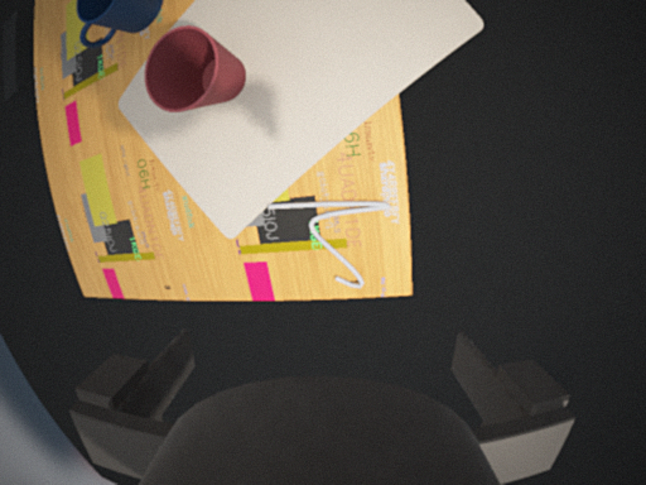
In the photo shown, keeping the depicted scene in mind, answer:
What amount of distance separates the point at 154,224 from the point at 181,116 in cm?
16.3

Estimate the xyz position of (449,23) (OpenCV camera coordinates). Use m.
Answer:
(0.141, -0.243, 0.284)

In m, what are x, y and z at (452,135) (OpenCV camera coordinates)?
(0.510, -0.421, 1.164)

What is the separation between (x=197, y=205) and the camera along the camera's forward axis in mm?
412

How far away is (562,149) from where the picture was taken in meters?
1.08

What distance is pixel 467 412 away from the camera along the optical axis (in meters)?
1.64

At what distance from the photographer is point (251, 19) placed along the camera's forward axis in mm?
316

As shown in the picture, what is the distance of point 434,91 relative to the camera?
111.5 cm

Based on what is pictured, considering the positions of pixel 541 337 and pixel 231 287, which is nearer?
pixel 231 287

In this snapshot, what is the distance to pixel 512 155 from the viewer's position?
3.745 ft

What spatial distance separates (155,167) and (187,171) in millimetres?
55

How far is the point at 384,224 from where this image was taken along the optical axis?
380 millimetres

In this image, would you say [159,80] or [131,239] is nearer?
[159,80]

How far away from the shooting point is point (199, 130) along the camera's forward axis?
375 mm

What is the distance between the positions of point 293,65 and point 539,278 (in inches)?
58.31

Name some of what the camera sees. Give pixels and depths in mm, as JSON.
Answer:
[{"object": "cup", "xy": [192, 71], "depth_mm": 324}, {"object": "mug", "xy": [116, 17], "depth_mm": 270}]

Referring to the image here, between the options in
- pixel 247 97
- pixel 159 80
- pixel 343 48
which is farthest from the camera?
pixel 247 97

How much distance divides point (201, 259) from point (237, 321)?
1300mm
